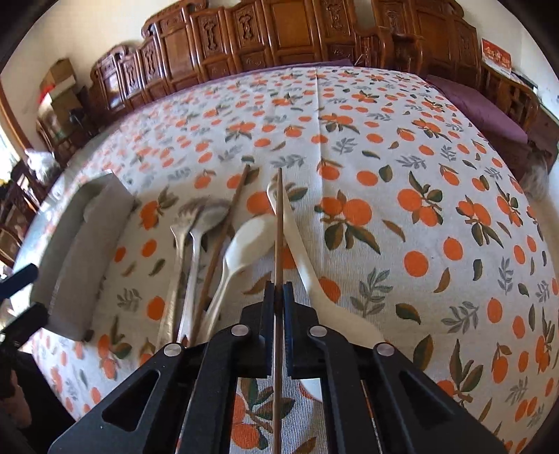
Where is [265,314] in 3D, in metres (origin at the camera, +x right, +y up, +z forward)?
(-0.006, -0.035, 0.090)

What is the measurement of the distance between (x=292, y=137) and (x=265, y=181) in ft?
0.28

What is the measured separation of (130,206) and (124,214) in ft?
0.05

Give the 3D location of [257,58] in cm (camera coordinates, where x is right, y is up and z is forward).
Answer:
(-11.6, 97.5, 88.6)

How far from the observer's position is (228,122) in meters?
0.31

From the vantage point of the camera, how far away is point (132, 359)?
0.13 m

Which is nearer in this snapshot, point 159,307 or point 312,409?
point 312,409

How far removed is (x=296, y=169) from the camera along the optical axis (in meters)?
0.21

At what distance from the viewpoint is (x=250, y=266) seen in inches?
6.24

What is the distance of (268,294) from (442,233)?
149 millimetres

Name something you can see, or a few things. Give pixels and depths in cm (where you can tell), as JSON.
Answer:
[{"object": "tray", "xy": [80, 244]}, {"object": "metal spoon", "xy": [210, 216], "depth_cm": 17.8}, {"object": "white soup spoon", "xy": [303, 255], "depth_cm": 15.1}, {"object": "metal fork", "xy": [181, 227], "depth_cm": 17.4}, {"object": "brown chopstick", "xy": [216, 252], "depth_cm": 16.7}, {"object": "white plastic spoon", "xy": [248, 241], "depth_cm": 15.0}]

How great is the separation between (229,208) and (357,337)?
0.15 m

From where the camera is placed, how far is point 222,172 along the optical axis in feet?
0.75

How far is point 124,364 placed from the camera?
0.409 feet

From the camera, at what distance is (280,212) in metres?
0.16

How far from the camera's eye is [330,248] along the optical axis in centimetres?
15.5

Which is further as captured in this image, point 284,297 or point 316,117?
point 316,117
